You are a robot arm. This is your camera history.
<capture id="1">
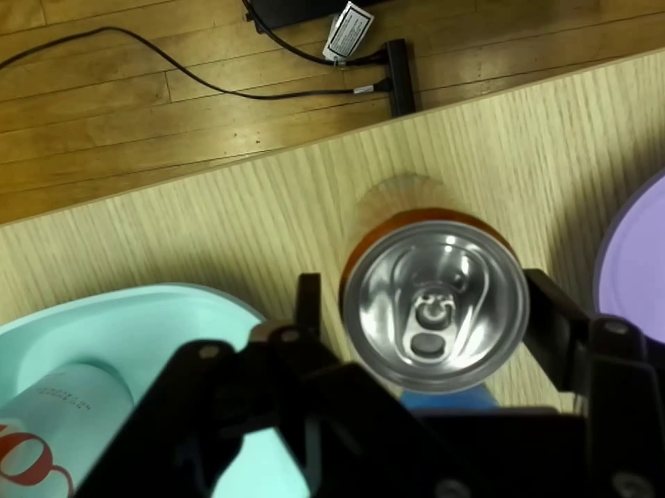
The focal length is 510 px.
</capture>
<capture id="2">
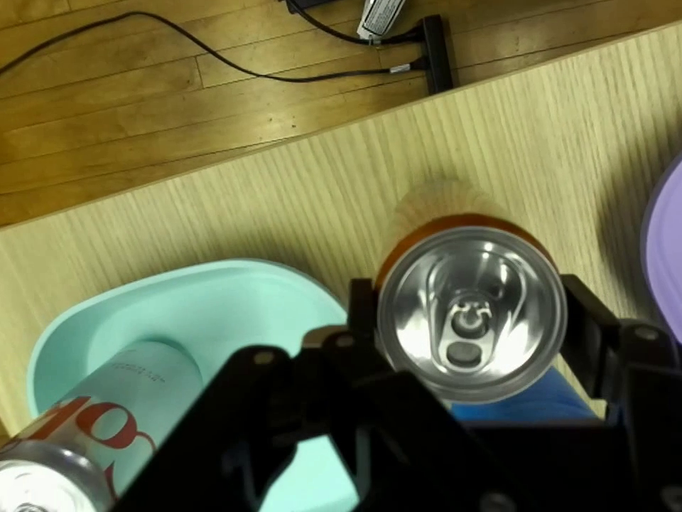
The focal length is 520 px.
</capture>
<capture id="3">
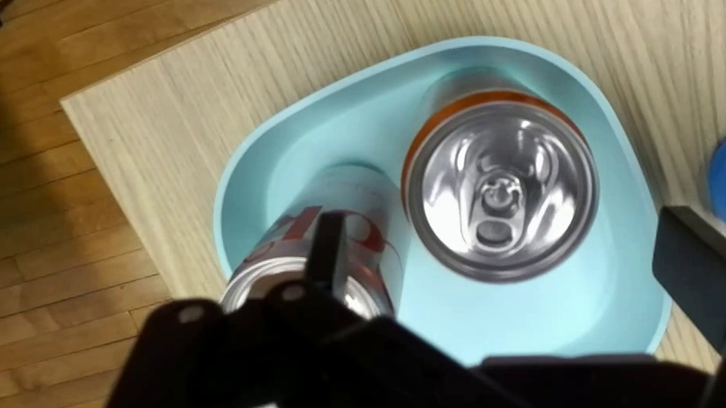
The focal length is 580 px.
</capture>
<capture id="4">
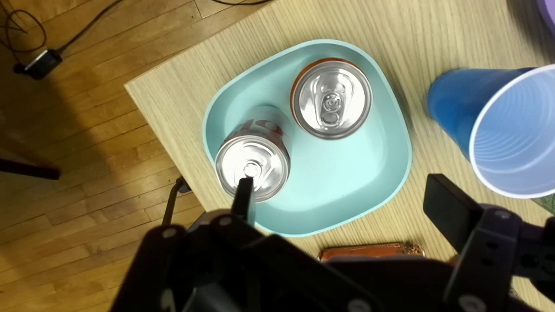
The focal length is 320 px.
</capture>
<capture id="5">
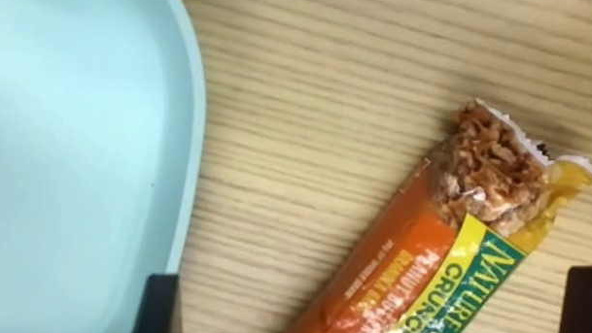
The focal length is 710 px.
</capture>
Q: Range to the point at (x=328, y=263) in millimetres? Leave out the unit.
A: 252
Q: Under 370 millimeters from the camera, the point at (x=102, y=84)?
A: Yes
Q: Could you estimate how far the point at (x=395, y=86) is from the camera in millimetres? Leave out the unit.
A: 242
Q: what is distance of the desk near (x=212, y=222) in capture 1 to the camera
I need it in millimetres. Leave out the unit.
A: 256
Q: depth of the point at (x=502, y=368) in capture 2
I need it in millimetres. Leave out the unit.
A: 144
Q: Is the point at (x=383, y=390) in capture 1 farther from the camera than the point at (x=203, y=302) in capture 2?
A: No
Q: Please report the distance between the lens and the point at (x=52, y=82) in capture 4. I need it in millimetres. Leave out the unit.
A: 1075
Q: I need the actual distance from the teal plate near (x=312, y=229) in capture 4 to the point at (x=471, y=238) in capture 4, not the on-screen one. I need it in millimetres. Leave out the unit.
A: 258
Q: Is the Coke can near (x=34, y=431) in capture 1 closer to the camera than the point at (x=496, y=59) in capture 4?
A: Yes
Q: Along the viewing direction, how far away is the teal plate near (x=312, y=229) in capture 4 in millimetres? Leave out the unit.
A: 350
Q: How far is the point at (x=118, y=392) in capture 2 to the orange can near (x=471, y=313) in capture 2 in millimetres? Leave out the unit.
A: 172
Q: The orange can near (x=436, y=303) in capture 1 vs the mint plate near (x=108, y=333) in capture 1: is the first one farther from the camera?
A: No
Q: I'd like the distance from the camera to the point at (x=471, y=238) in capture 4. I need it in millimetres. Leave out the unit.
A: 99
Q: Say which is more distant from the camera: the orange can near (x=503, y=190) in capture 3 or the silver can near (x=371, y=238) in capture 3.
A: silver can
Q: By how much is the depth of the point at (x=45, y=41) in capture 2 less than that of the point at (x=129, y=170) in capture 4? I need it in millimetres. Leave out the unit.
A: 200
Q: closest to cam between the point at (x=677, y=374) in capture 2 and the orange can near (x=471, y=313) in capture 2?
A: point at (x=677, y=374) in capture 2
